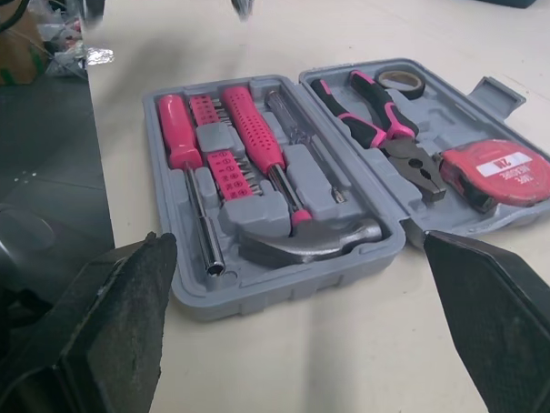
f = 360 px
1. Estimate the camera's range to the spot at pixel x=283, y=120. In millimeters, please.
269 millimeters
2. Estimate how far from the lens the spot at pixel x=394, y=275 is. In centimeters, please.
18.6 centimeters
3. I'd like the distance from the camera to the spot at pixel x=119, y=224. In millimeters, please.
207 millimeters
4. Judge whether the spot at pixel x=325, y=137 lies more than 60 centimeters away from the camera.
no
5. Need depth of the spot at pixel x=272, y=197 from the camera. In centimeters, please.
20.6 centimeters
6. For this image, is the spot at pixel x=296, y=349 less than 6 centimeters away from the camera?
no
